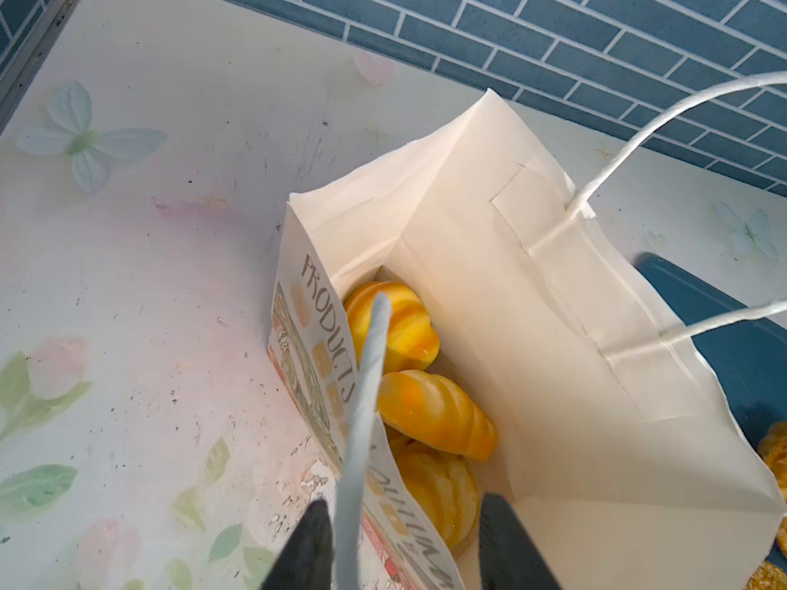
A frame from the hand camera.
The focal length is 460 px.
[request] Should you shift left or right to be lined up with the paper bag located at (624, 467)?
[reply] Right, as far as I can tell.
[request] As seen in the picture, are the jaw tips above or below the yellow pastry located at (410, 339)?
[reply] The jaw tips appear below the yellow pastry located at (410, 339) in the picture.
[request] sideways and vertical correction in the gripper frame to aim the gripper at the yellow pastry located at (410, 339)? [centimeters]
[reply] Move 0.7 cm right and 11.2 cm down.
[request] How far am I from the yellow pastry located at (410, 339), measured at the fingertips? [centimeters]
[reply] It's 23.2 cm.
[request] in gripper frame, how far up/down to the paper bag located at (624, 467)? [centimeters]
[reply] Move 11.6 cm down.
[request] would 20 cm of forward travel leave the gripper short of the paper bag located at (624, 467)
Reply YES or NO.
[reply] NO
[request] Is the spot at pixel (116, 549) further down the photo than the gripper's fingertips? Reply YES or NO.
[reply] YES.
